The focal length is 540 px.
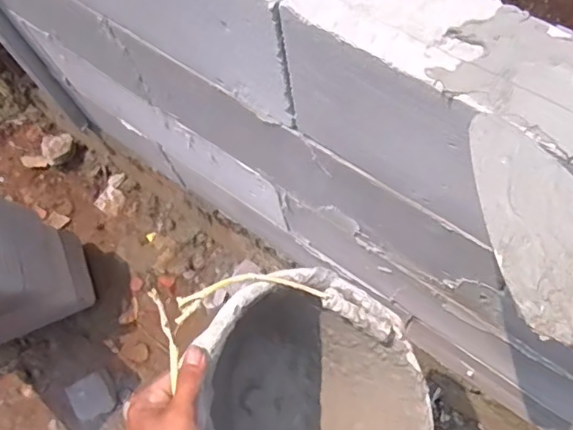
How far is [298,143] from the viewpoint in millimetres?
642

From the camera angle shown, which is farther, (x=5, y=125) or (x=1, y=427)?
(x=5, y=125)

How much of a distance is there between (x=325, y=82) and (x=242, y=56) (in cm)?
11.6

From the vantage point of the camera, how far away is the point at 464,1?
0.417 metres

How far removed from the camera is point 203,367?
18.06 inches

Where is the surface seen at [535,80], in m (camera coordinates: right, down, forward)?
(0.181, -0.097, 0.378)

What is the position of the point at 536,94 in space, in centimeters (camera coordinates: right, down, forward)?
(18.0, -8.6, 37.4)

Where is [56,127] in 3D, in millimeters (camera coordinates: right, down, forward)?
(-669, -257, 1624)

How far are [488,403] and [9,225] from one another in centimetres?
103.6

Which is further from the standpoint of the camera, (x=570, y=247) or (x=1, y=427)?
(x=1, y=427)

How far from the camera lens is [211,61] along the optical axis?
0.609 metres

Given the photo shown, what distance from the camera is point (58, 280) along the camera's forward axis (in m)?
1.211

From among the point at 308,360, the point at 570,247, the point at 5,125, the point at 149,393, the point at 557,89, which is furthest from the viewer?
the point at 5,125

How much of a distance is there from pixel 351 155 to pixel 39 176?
4.168 feet

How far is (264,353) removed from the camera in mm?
685

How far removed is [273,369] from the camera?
0.690 meters

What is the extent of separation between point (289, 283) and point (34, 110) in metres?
1.353

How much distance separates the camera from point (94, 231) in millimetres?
1507

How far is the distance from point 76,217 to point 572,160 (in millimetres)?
1392

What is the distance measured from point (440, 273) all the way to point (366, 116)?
28.4 centimetres

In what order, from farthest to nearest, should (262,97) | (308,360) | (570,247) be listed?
(308,360), (262,97), (570,247)

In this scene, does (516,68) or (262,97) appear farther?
(262,97)

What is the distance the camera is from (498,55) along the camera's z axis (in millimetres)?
391
